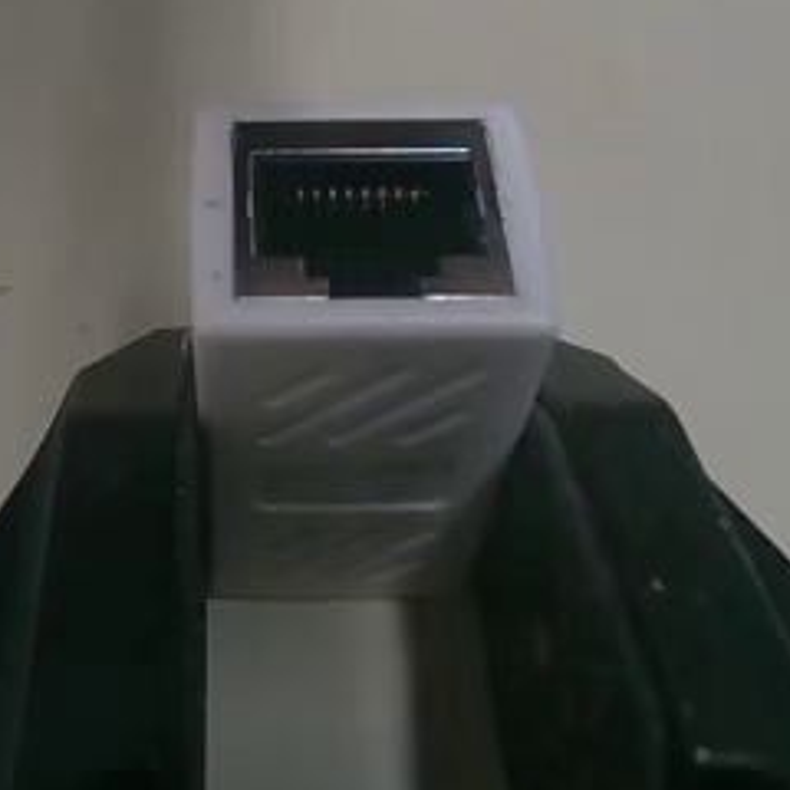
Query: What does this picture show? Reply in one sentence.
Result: Two dark gripper fingers hold a white plastic block with an Ethernet-style socket in its end, against a plain pale background.
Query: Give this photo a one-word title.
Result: Gripped
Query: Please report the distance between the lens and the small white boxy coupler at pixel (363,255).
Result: 7.6 centimeters
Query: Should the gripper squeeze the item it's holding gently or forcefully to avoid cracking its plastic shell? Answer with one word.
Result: Gently
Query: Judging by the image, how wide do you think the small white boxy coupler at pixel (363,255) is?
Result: 2.0 centimeters
